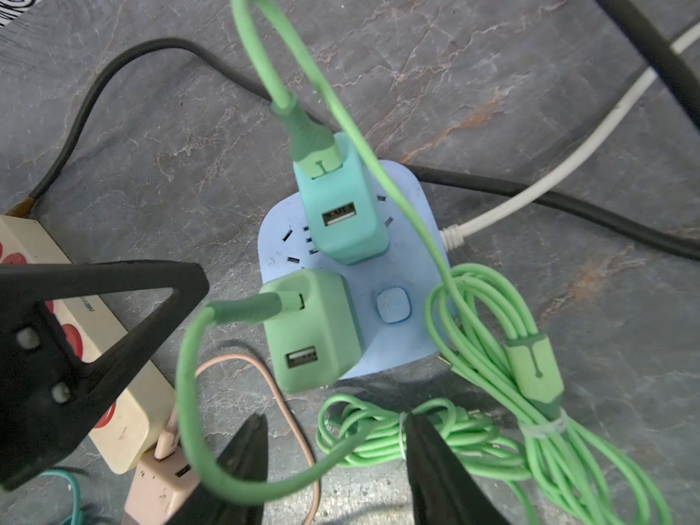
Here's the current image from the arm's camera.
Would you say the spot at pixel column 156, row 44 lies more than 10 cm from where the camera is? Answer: Yes.
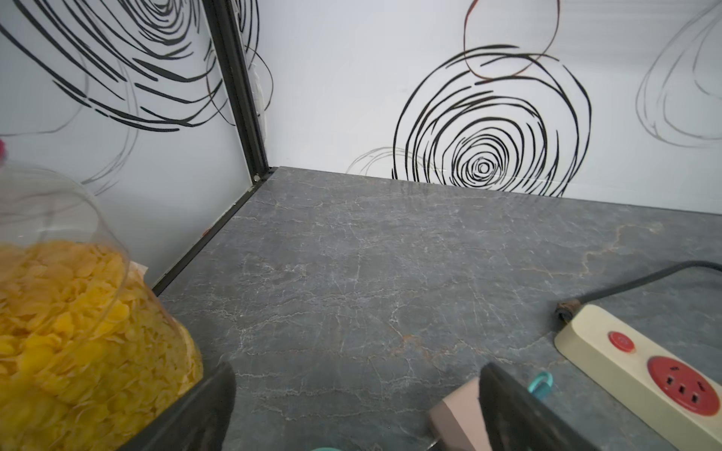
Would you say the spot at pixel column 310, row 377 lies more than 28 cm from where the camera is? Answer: No.
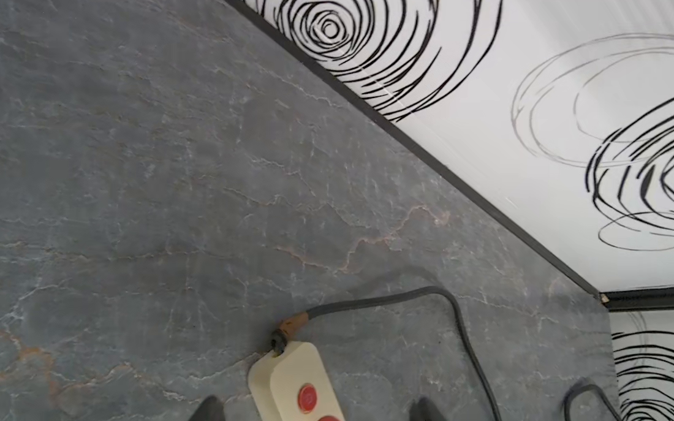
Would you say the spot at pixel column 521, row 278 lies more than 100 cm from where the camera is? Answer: No.
